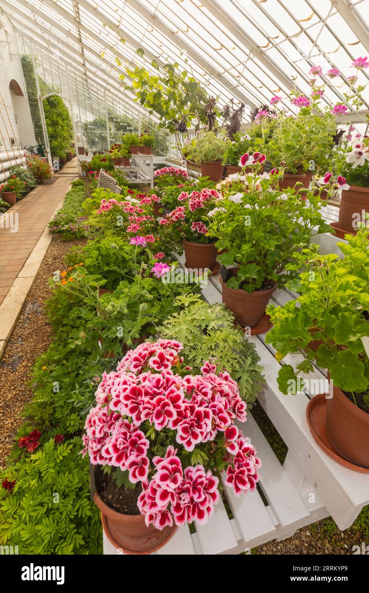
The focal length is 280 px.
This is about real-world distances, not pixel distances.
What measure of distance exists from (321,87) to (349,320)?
86.4 inches

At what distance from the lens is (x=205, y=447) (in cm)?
94

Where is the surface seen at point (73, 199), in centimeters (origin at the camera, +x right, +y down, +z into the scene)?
(-280, -246, 707)

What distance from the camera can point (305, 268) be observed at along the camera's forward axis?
1.12 meters

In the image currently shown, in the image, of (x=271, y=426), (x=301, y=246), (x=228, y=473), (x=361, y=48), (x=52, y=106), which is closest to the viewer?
(x=228, y=473)

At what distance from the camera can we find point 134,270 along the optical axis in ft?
7.16

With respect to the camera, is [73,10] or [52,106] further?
[52,106]

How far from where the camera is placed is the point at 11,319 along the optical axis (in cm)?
280

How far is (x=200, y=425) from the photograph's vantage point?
850mm

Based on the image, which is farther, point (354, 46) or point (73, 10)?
point (73, 10)

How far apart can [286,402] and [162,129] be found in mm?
14937

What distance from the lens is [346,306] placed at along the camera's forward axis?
2.44 feet

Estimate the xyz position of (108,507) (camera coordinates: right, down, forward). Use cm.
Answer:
(-27, 74, 98)

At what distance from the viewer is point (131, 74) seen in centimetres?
352

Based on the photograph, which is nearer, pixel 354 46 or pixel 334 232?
pixel 334 232

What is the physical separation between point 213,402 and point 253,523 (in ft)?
1.89

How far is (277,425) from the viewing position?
124 centimetres

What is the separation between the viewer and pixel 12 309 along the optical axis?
2.96 metres

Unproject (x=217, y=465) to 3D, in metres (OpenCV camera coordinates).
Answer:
(0.11, 0.56, 0.93)

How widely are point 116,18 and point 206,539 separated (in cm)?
965

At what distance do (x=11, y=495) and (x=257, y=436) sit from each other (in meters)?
1.25

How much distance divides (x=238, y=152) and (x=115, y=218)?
1472mm

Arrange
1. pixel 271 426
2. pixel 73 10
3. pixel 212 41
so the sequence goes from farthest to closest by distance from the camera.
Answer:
1. pixel 73 10
2. pixel 212 41
3. pixel 271 426
